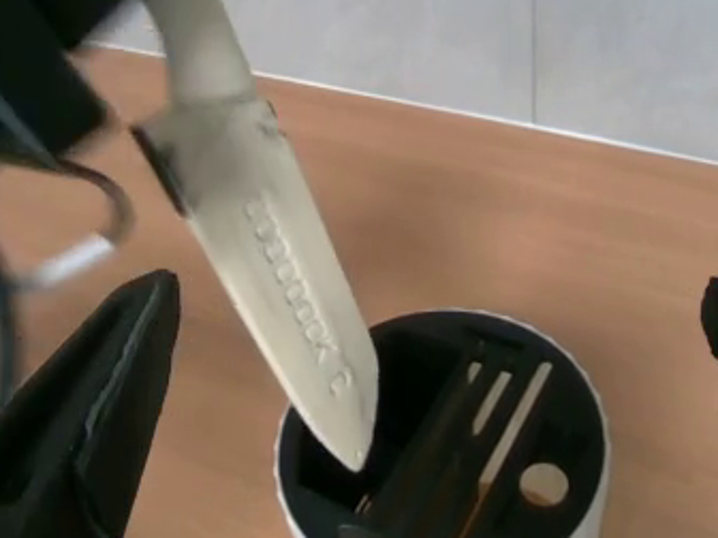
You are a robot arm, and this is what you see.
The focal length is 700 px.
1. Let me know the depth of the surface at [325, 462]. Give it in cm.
About 31.4 cm.
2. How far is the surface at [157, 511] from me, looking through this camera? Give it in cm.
About 53.5 cm.
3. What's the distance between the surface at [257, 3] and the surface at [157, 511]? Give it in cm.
About 62.3 cm.
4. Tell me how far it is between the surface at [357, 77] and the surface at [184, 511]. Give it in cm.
About 56.6 cm.
